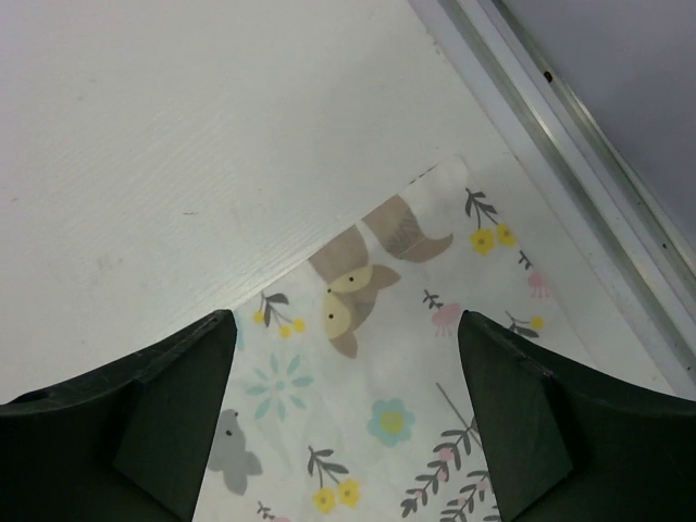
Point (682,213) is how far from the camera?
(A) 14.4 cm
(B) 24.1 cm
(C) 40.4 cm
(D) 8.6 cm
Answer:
B
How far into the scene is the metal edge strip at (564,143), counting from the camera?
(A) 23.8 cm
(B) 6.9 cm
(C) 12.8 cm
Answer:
A
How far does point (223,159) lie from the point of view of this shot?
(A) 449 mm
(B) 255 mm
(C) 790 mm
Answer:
B
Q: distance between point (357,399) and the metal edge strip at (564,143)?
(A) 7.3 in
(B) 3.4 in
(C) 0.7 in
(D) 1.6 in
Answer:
A
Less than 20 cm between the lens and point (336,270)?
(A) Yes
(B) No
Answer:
B
